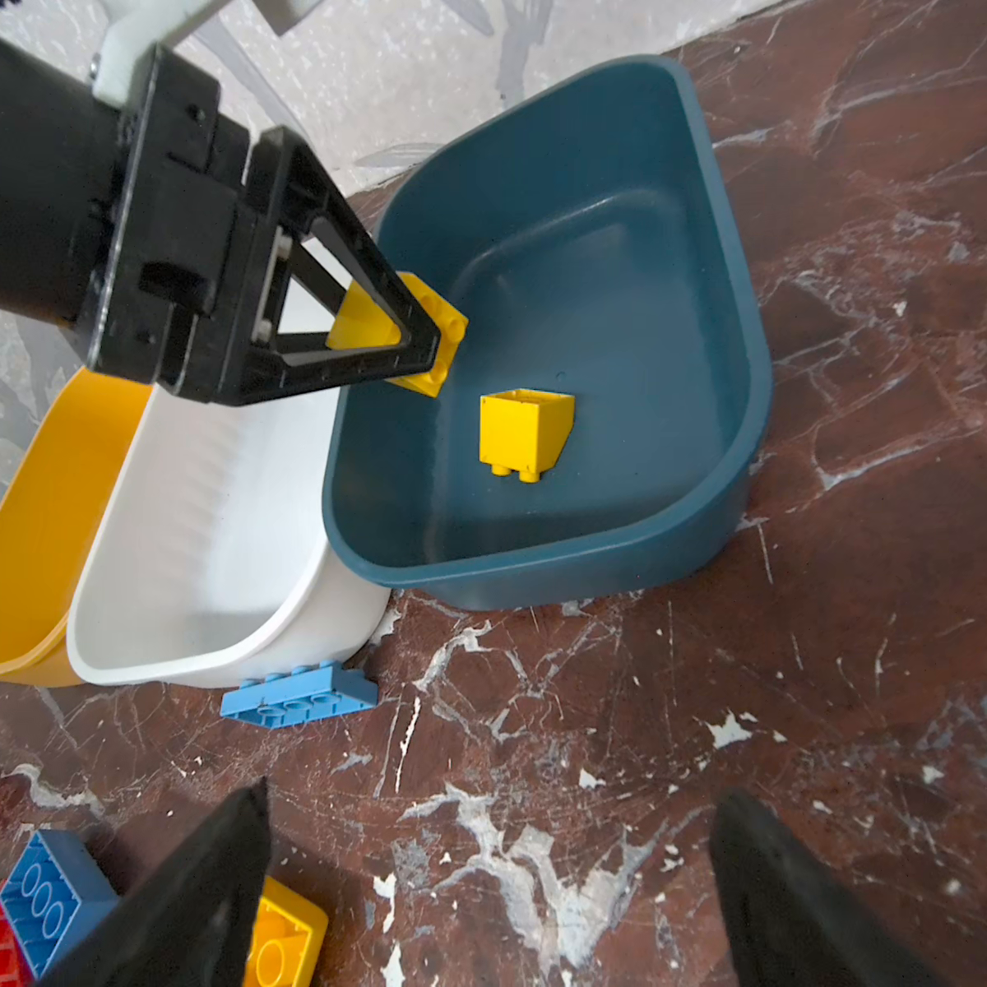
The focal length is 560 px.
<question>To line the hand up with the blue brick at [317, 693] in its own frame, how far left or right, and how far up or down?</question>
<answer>left: 2.6 in / down: 3.3 in</answer>
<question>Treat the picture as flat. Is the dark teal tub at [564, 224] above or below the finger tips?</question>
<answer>above</answer>
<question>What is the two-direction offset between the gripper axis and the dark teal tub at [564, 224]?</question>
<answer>right: 2.1 in / up: 3.0 in</answer>
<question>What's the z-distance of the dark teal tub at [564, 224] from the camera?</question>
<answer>12.7 in</answer>
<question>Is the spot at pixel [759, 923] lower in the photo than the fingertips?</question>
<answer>yes</answer>
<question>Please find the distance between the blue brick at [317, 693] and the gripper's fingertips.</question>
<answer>6.0 in</answer>
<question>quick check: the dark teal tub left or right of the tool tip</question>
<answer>right</answer>
